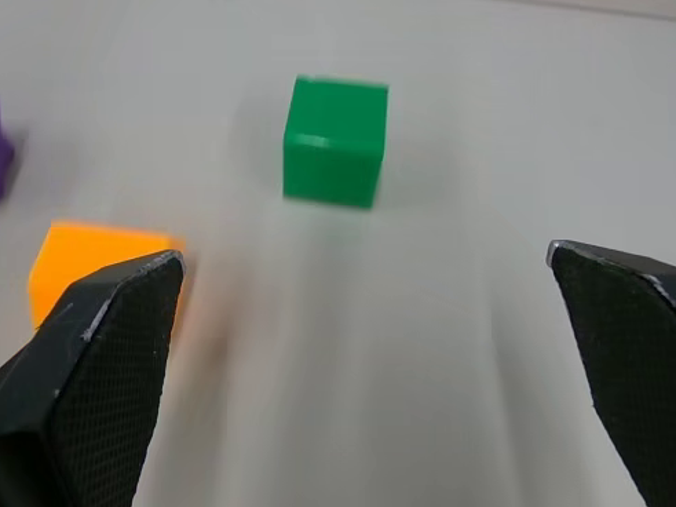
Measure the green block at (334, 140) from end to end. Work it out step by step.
Actual span ≈ 3.6 cm
Endpoints: (325, 202), (343, 82)
Span in pixels = √((343 − 325)² + (202 − 82)²) = 121 px
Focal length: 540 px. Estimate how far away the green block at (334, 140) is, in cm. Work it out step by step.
Distance = focal length × actual span ÷ span in pixels = 540 × 3.6 ÷ 121 = 16.1 cm
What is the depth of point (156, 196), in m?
0.162
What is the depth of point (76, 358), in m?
0.062
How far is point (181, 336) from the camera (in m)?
0.138
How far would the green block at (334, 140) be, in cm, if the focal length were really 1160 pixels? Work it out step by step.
Distance = focal length × actual span ÷ span in pixels = 1160 × 3.6 ÷ 121 = 34.5 cm
